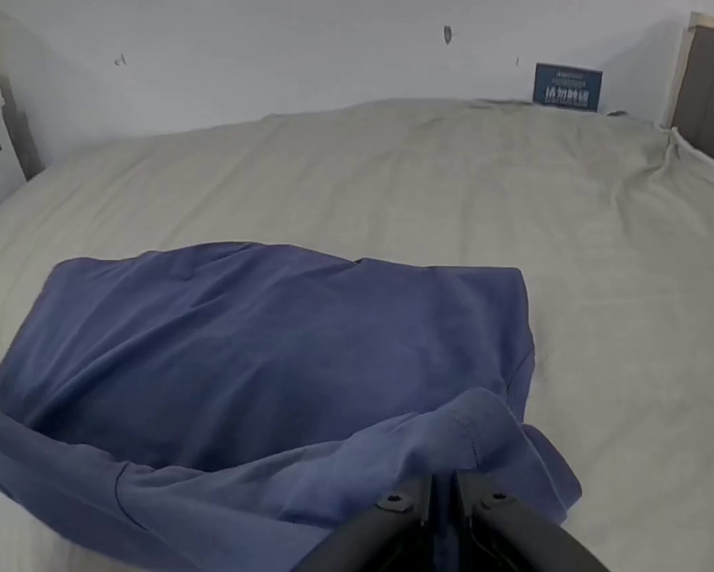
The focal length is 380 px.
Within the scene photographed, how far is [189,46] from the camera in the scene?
0.909 m

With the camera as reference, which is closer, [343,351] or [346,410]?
[346,410]

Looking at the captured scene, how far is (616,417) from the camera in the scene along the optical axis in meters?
0.230

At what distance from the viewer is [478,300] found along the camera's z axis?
0.988 feet

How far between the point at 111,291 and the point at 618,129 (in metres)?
0.930

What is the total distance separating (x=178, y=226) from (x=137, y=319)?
19.1 centimetres

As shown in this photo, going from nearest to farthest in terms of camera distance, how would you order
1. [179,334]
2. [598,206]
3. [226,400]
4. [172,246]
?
1. [226,400]
2. [179,334]
3. [598,206]
4. [172,246]

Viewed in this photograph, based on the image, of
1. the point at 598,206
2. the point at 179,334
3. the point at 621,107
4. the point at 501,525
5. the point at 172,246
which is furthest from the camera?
the point at 621,107

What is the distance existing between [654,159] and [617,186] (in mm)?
168

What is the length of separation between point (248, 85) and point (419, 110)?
19.81 inches

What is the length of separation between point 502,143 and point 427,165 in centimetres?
16.1

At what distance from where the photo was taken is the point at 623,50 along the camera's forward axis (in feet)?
2.225

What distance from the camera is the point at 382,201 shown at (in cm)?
49.2

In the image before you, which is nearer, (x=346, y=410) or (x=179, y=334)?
(x=346, y=410)

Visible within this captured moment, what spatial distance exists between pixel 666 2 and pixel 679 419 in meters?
1.011

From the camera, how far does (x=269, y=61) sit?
91.2 centimetres

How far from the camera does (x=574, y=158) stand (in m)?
0.537

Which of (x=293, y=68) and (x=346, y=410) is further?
(x=293, y=68)

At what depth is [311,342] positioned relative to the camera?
31.0cm

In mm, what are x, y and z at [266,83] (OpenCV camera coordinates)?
(-270, -544, 954)

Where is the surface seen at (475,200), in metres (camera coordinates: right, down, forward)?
(0.148, -0.112, 0.467)

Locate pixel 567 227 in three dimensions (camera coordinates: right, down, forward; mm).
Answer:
(245, -73, 401)

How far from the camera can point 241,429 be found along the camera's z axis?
0.266m
